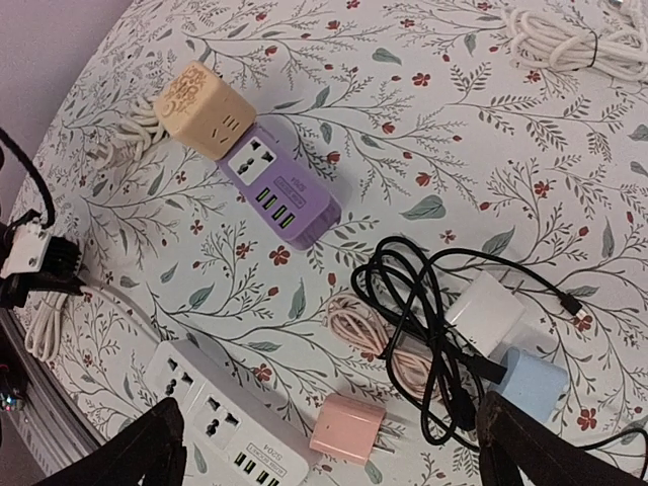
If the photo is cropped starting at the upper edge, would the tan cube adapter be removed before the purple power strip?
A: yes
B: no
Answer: A
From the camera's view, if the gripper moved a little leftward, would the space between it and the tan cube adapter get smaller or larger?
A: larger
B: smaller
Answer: B
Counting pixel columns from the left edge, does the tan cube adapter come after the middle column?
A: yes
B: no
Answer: B
